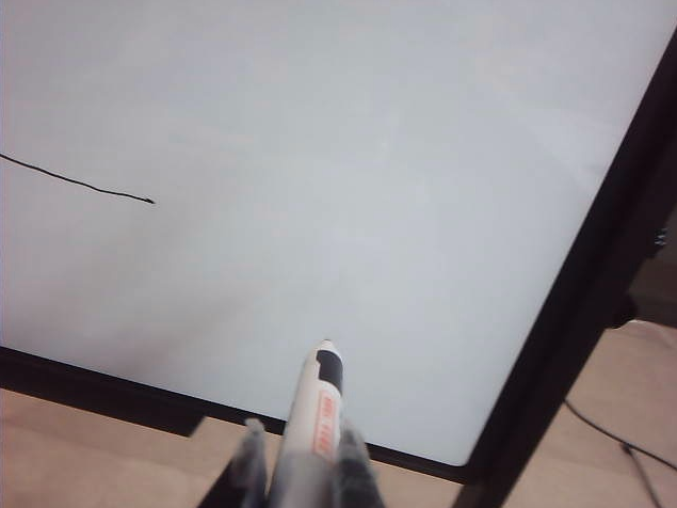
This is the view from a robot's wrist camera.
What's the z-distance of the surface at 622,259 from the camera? 11.0 inches
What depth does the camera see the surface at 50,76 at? 11.7 inches
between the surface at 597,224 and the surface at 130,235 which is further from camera the surface at 130,235
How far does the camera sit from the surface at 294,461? 3.4 inches
